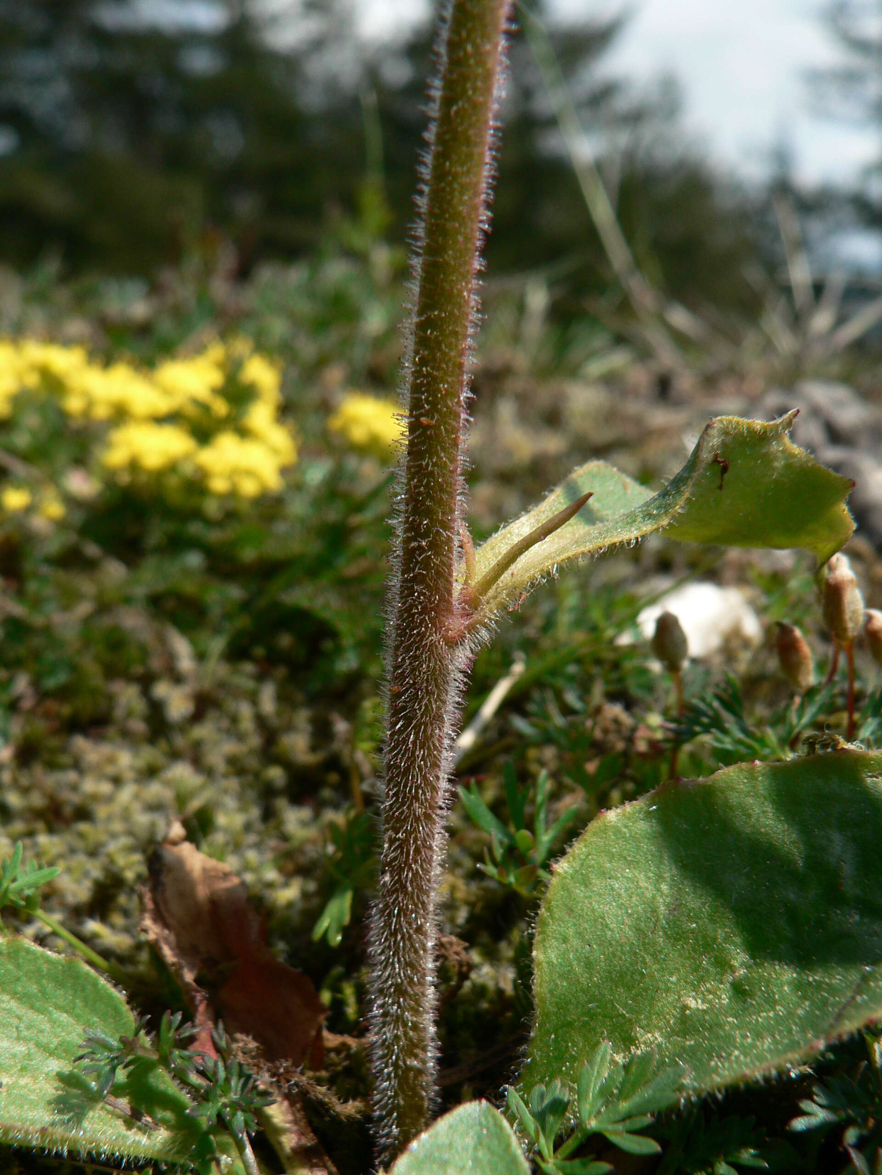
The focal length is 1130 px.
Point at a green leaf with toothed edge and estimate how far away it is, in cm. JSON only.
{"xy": [689, 508], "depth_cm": 8.5}
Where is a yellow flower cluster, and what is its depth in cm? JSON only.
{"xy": [370, 424], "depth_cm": 18.6}
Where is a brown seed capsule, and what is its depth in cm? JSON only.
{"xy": [842, 601], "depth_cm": 10.0}
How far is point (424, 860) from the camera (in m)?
0.093
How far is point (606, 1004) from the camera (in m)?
0.086
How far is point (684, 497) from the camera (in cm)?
8.3
